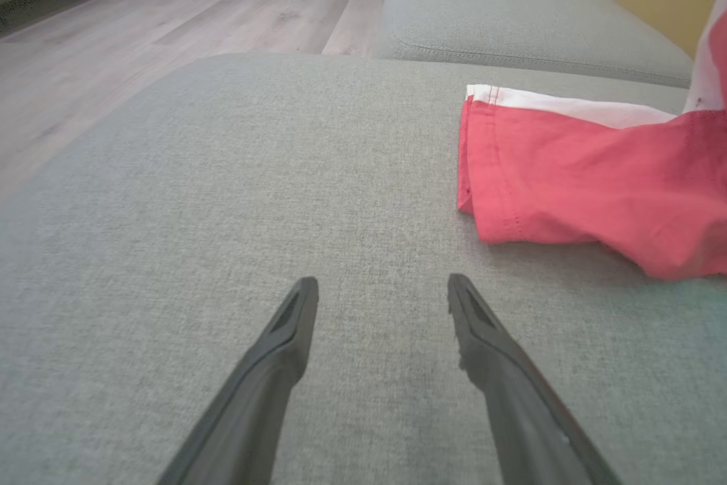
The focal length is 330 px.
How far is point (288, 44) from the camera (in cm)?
138.6
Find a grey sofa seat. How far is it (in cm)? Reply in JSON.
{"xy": [562, 36], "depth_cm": 49.9}
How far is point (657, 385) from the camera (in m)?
0.13
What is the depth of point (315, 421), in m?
0.12
